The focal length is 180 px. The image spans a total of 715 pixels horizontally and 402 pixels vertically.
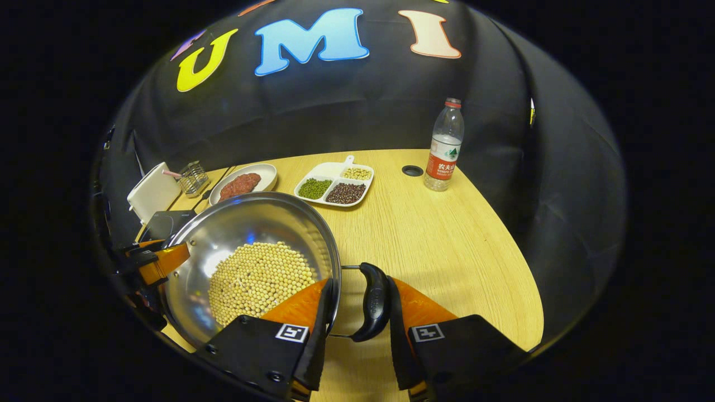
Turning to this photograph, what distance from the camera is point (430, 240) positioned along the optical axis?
27.1 cm

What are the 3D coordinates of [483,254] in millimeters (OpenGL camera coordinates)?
(206, -92, -234)

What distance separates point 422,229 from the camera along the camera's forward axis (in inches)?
11.51

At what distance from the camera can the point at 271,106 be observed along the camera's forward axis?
0.45 metres

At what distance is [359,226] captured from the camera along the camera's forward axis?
1.014 feet

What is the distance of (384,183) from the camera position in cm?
41.2

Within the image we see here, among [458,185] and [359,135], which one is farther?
[359,135]

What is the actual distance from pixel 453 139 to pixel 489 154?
0.36 meters

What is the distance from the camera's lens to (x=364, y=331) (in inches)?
3.52

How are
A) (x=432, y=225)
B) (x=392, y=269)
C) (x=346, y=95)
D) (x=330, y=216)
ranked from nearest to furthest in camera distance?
(x=392, y=269)
(x=432, y=225)
(x=330, y=216)
(x=346, y=95)

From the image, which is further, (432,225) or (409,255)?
(432,225)

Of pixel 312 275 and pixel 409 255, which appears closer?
pixel 312 275

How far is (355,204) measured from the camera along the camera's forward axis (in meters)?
0.34

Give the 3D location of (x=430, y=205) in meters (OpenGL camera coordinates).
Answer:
(0.144, -0.001, -0.340)

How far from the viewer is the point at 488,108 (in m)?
0.39

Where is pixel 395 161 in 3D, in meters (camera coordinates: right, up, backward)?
(0.106, 0.146, -0.500)

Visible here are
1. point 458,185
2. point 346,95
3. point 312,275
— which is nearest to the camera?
point 312,275

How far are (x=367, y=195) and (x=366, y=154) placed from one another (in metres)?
0.23

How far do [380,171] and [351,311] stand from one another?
37.4cm

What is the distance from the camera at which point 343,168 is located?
446 mm

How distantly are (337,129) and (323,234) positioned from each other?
0.46 metres

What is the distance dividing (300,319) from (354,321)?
0.13m

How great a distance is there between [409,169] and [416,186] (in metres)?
0.09
